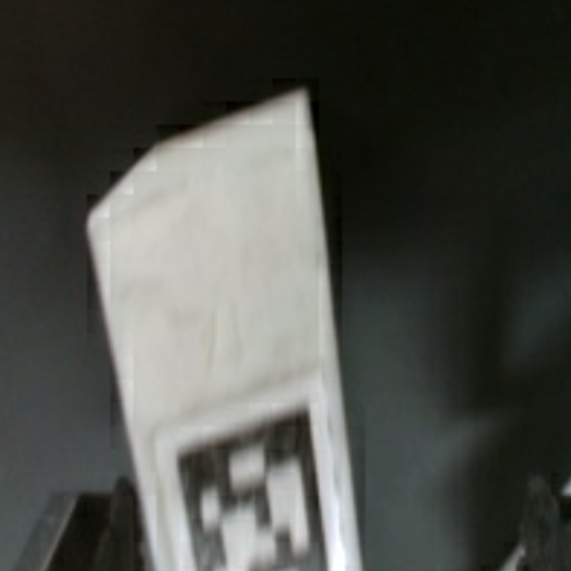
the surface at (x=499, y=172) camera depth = 0.09 m
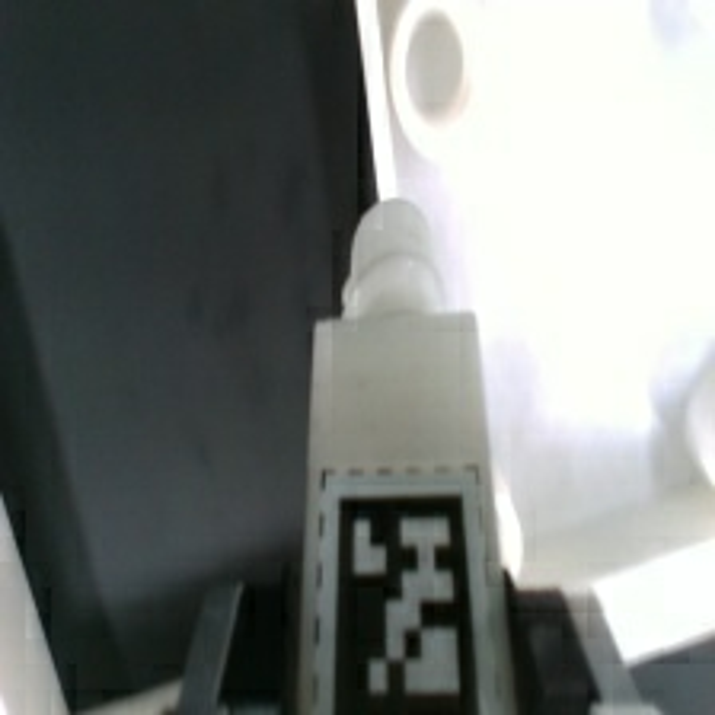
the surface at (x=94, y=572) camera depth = 0.24 m
